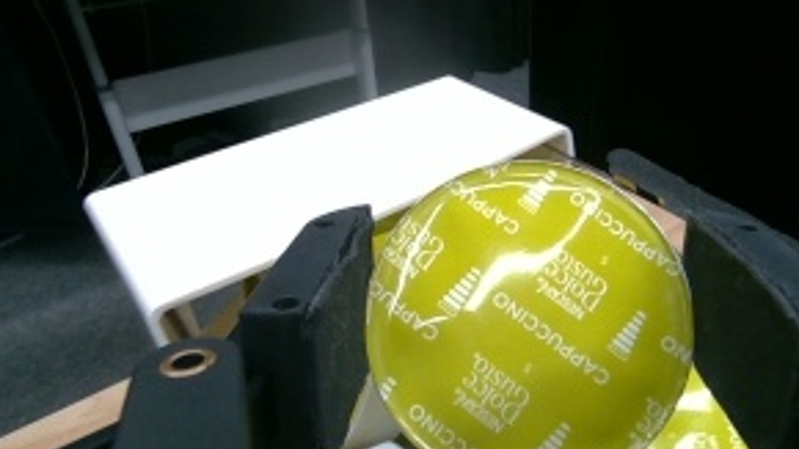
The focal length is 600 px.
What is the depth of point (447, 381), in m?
0.08
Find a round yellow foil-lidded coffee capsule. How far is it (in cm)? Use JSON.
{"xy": [530, 298], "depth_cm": 8.4}
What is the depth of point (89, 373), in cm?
123.9
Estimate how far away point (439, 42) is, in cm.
227.1
